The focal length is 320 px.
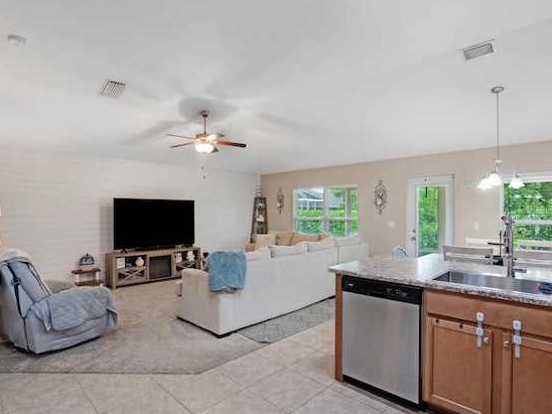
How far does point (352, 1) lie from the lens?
2161 mm

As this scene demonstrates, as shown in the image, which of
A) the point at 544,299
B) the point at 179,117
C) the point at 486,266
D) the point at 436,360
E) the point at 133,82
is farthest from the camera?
the point at 179,117

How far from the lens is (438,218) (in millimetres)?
5571

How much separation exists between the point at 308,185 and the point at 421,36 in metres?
5.16

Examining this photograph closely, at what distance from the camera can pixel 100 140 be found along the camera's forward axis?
5341 millimetres

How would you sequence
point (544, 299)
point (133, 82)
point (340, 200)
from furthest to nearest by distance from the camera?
point (340, 200)
point (133, 82)
point (544, 299)

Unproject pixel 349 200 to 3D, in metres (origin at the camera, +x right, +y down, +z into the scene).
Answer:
(1.65, -0.14, 7.08)

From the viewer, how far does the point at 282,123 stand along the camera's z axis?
4961 millimetres

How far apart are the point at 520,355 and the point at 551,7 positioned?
7.61ft

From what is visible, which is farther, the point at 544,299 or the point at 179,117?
the point at 179,117

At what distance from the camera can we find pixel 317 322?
3885 millimetres

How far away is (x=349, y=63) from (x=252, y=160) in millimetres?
4468

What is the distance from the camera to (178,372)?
2735 millimetres

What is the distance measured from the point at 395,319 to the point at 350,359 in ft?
1.82

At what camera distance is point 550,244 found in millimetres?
3263

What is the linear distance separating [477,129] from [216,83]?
369 centimetres

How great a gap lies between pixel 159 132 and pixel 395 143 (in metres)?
3.95

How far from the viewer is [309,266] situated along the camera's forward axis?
14.8 feet

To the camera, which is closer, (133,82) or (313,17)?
(313,17)

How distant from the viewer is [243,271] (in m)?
3.55

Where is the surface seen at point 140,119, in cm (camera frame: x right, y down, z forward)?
(-198, -128, 470)

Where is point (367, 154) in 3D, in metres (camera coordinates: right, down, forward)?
(1.77, -1.01, 6.08)

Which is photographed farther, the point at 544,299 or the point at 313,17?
the point at 313,17
